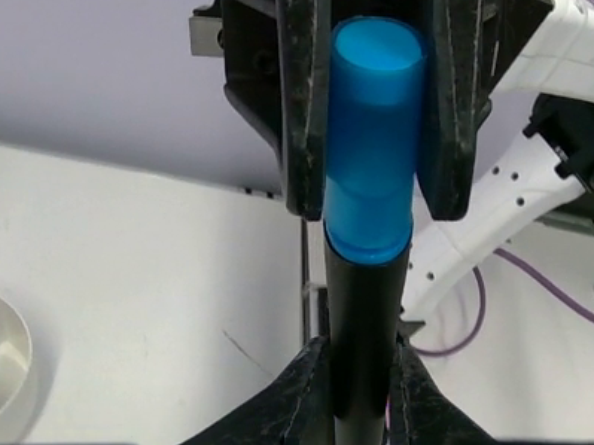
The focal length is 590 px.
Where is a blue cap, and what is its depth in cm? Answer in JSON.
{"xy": [377, 72], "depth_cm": 8.2}
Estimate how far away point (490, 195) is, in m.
0.489
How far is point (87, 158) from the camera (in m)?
0.745
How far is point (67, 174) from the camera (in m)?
0.681
